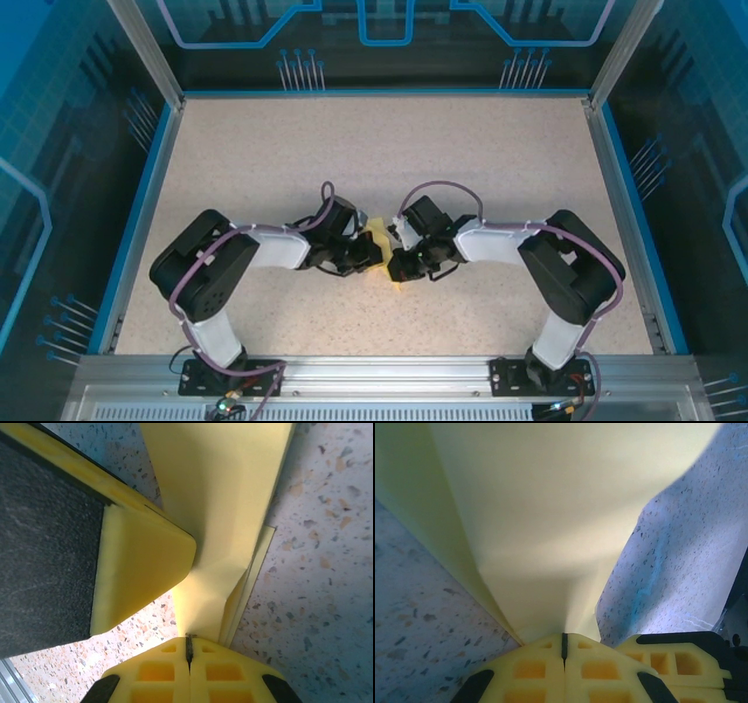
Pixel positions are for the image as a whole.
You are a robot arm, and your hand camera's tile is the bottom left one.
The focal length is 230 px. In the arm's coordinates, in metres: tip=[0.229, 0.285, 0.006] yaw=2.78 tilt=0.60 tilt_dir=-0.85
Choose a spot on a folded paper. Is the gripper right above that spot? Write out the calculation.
Folded paper: at (224, 499)
Spot straight below the gripper: (193, 647)
Offset right in the picture ≈ 0.014 m
Offset up in the picture ≈ 0.059 m
Picture right, in the arm's axes = (cos(yaw), sin(yaw)) = (cos(2.78), sin(2.78)) = (-0.935, 0.354)
Picture up, in the arm's axes = (-sin(yaw), cos(yaw)) = (-0.354, -0.935)
Move = offset right × picture right + offset up × picture up = 0.014 × (-0.935, 0.354) + 0.059 × (-0.354, -0.935) = (-0.034, -0.050) m
Target = tip + move = (0.229, 0.285) + (-0.034, -0.050) = (0.195, 0.235) m
Distance to move = √((-0.034)² + (-0.050)²) = 0.060 m
Lined up (within 0.02 m)? 0.060 ≥ 0.02, so no
